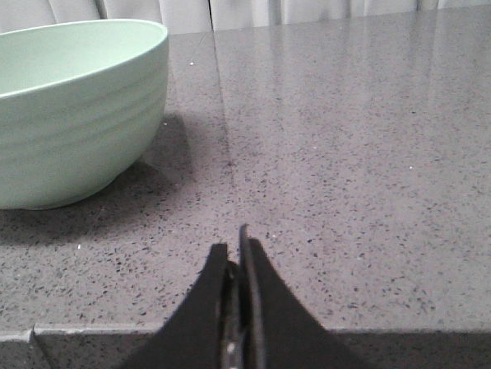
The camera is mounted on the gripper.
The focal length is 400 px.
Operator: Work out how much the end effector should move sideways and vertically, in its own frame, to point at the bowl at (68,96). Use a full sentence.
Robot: To line the gripper up with the bowl at (68,96) in its own frame, it should move 8.5 cm to the left and 2.9 cm up.
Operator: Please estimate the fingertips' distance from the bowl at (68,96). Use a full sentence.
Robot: The straight-line distance between the gripper tips and the bowl at (68,96) is 13.9 cm.
